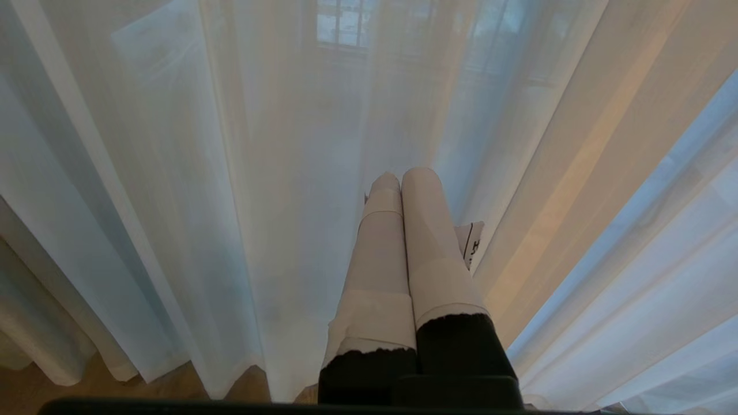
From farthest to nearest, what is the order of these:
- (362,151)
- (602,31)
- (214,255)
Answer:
(214,255), (362,151), (602,31)

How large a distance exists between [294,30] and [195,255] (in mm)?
408

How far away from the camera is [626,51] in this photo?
0.357m

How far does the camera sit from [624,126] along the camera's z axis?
0.415 m

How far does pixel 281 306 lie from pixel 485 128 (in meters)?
0.479

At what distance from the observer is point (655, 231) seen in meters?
0.597

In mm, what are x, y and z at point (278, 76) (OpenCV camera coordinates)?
(-102, -145, 408)

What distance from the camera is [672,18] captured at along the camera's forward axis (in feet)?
1.122

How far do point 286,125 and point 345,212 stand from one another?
6.03 inches

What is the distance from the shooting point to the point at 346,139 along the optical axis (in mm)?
454

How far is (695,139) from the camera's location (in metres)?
0.488

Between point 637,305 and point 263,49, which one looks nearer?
point 263,49

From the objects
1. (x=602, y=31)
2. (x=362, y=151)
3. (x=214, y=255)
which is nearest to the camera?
(x=602, y=31)

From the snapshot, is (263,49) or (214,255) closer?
(263,49)

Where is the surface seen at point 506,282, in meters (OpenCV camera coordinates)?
(0.216, 0.117, 0.589)

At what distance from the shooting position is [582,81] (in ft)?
1.246

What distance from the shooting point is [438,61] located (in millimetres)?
384

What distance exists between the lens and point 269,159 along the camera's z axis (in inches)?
18.76

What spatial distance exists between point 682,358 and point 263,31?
3.695ft

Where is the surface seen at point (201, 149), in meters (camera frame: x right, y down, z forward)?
(-0.217, -0.076, 0.475)

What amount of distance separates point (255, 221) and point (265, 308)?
8.65 inches

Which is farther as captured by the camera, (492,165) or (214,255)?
(214,255)

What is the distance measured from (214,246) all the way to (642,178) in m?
0.631
